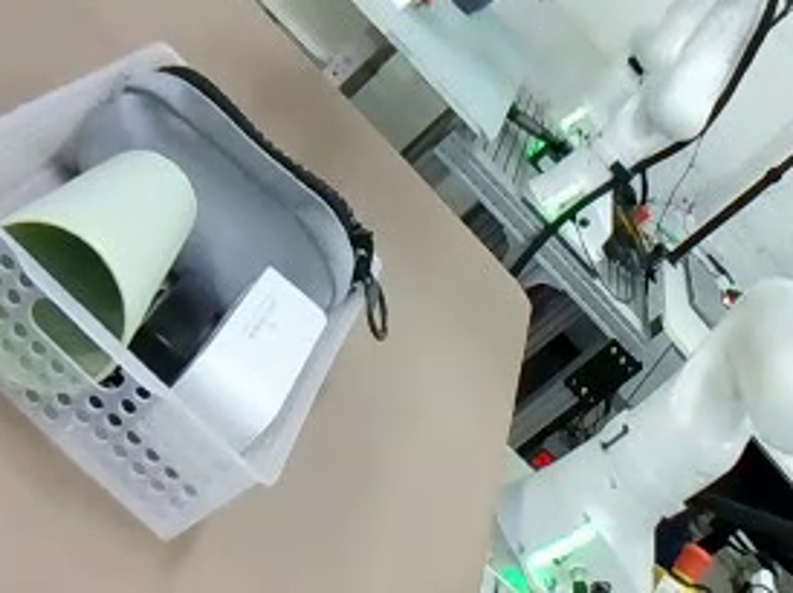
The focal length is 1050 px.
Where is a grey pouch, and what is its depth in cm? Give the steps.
Location: (270, 209)
Edges: (178, 284), (297, 165)
Apparent span = √((297 − 178)² + (284 − 165)²) = 168 px
Actual span ≈ 10.3 cm
Distance = focal length × actual span / apparent span = 1050 × 10.3 / 168 = 64.4 cm
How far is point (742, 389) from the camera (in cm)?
97.1
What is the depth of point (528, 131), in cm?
217.3
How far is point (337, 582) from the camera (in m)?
0.589
